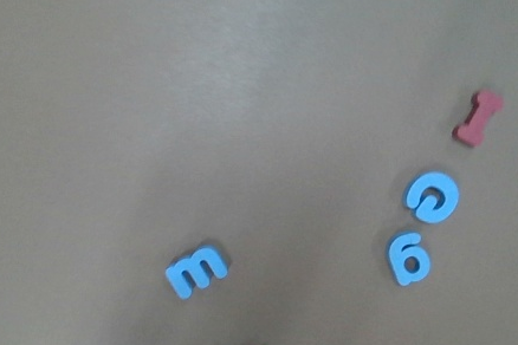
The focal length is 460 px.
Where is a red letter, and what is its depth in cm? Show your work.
Location: (478, 118)
Edges: (463, 143), (493, 91)
Size in the image = √((493 - 463)² + (143 - 91)²) = 60 px
Physical size ≈ 3.6 cm
Distance = focal length × physical size / size in the image = 460 × 3.6 / 60 = 27.6 cm
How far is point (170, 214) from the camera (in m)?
0.30
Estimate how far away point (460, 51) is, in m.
0.28
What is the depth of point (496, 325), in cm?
30.8
